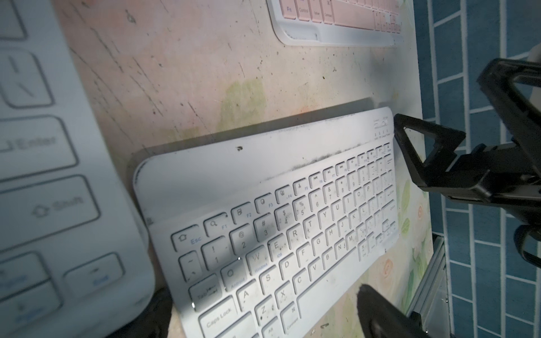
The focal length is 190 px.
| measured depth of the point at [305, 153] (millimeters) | 128 |
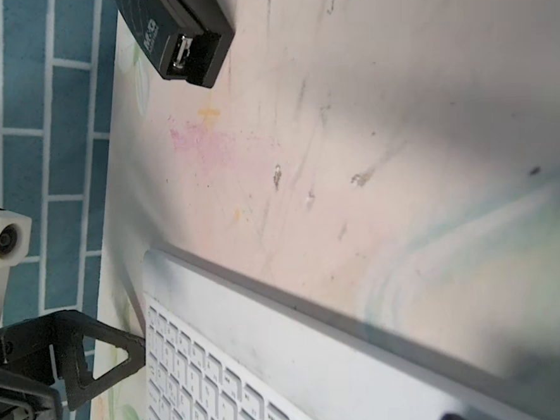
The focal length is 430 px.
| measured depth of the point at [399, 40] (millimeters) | 122 |
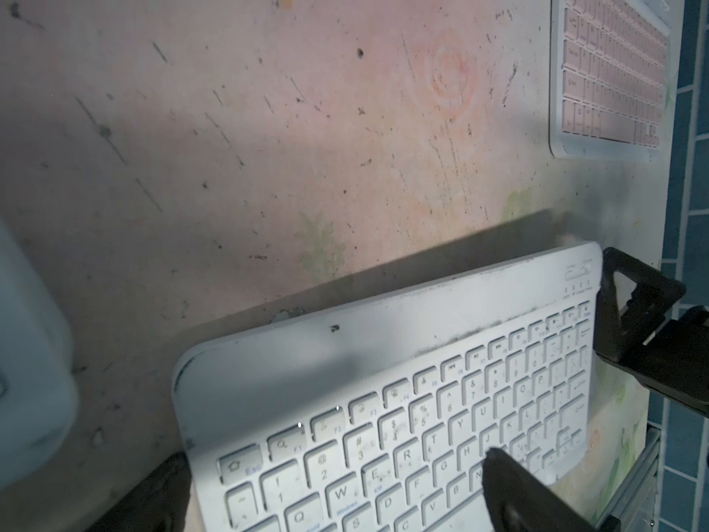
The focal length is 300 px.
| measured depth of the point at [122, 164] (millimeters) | 77 |
